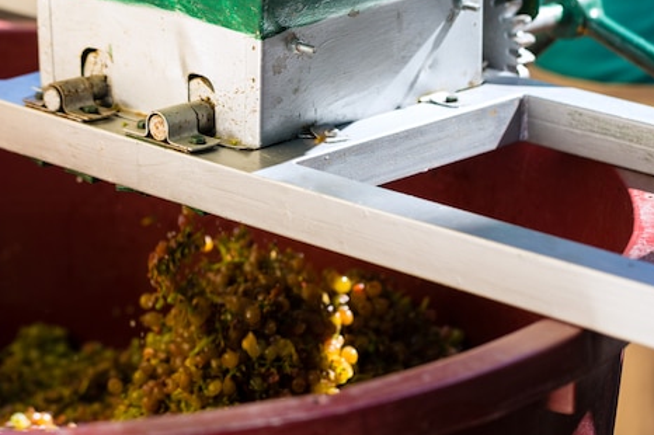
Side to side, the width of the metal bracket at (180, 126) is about 0.04 m.
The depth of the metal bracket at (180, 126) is 1.75 m.
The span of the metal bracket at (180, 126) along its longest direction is 0.08 m.
